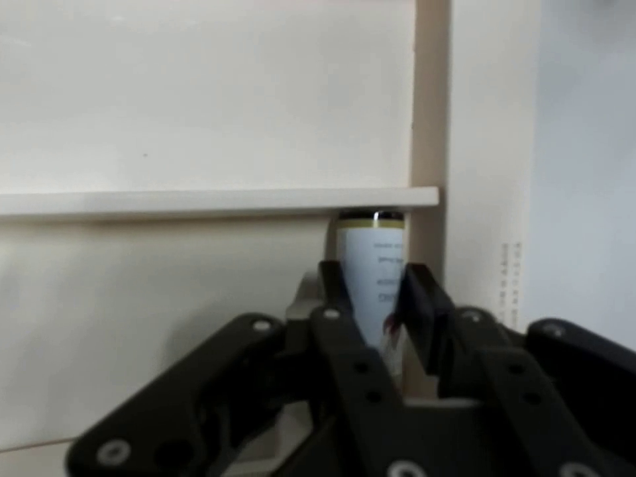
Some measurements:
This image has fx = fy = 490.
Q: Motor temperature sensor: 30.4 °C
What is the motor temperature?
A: The motor temperature is 30.4 °C.
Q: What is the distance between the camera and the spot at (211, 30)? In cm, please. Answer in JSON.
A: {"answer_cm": 17.0}
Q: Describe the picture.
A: A black gripper has its fingers around a white cylinder with a dark top and a gold band, just below a white shelf.
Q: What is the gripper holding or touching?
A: A white cylindrical container
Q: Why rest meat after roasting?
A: Resting lets the juices settle back through the meat so it stays moist when cut.
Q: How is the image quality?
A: The image is somewhat blurry and softly lit, with the small text hard to read.
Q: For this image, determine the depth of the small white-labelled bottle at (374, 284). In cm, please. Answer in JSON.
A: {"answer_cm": 15.8}
